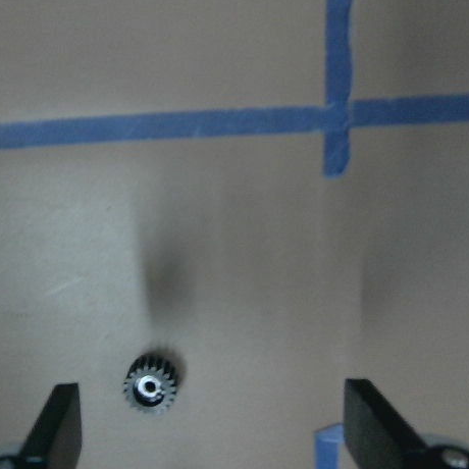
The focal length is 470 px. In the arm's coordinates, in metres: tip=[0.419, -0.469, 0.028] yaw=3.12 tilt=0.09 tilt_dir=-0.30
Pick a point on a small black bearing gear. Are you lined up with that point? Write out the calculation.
Small black bearing gear: pixel (150, 382)
Going straight down, the gripper lands at: (210, 356)
Gap right in the image ≈ -0.025 m
Gap up in the image ≈ -0.010 m
Image right, in the arm's axes = (cos(yaw), sin(yaw)) = (cos(3.12), sin(3.12)) = (-1.000, 0.022)
Image up, in the arm's axes = (-sin(yaw), cos(yaw)) = (-0.022, -1.000)
Move = gap right · image right + gap up · image up = -0.025 · (-1.000, 0.022) + (-0.010) · (-0.022, -1.000) = (0.025, 0.009) m
New position = tip + move = (0.419, -0.469) + (0.025, 0.009) = (0.444, -0.460) m
Length of the move = √(0.025² + 0.009²) = 0.027 m
Lined up (within 0.02 m)? 0.027 ≥ 0.02, so no
